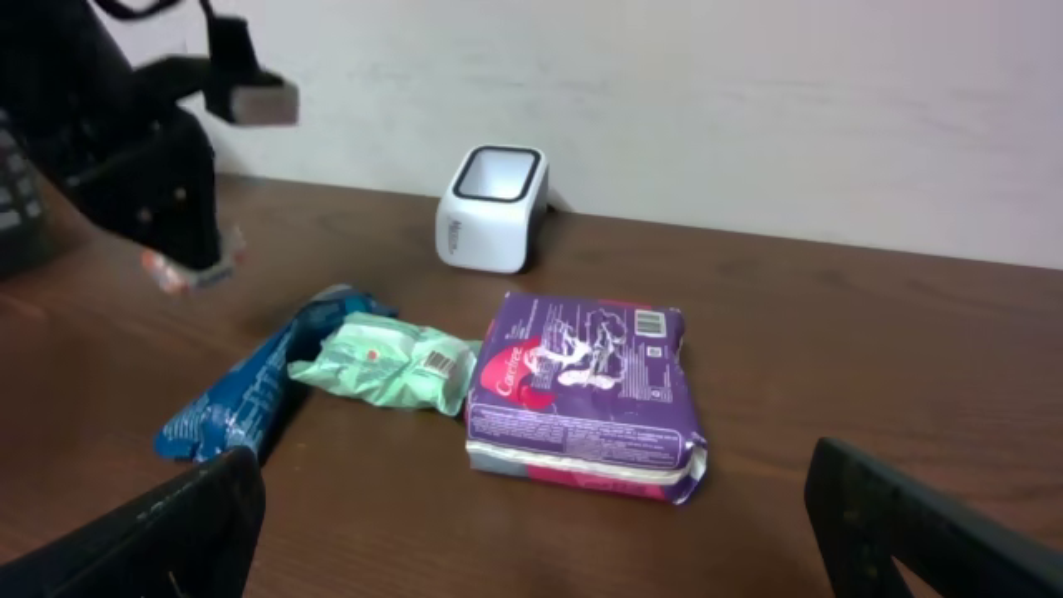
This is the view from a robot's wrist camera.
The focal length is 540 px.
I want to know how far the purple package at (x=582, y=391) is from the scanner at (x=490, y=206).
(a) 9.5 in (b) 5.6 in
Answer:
a
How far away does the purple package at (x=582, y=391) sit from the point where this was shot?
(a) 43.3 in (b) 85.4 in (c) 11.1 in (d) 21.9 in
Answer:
c
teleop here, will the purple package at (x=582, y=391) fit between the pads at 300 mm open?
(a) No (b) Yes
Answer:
b
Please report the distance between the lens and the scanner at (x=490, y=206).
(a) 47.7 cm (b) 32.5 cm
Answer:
a
